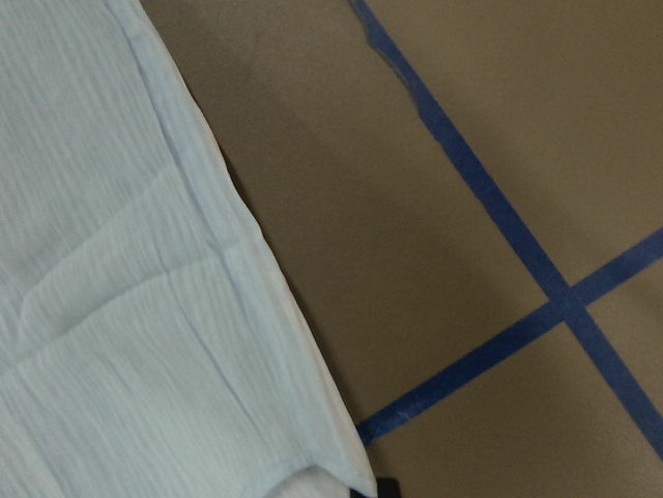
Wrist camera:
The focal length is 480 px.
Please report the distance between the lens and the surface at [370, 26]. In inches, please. Maybe 8.4 in.
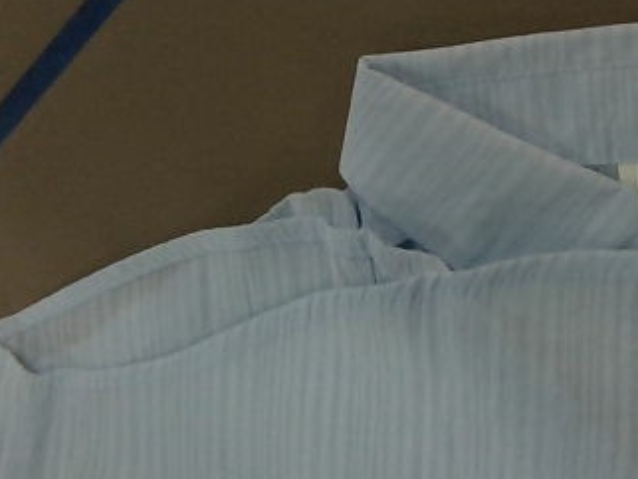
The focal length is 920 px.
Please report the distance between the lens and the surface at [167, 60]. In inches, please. Maybe 12.0 in.
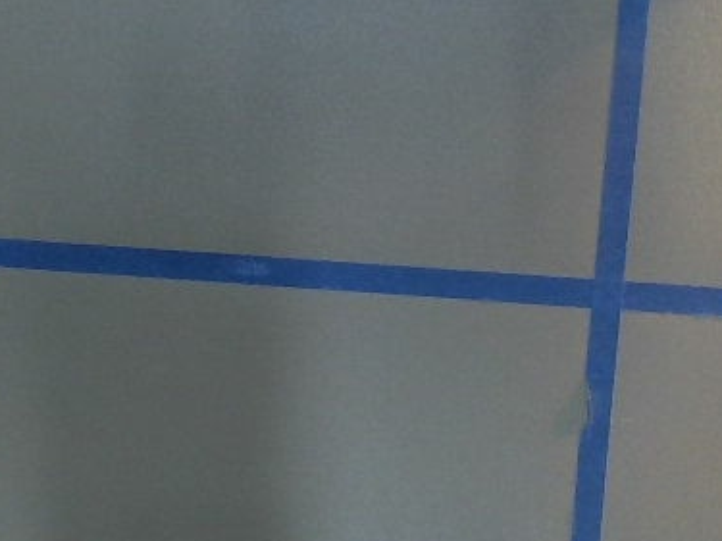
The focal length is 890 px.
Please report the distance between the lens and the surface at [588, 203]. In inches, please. Maybe 12.0 in.
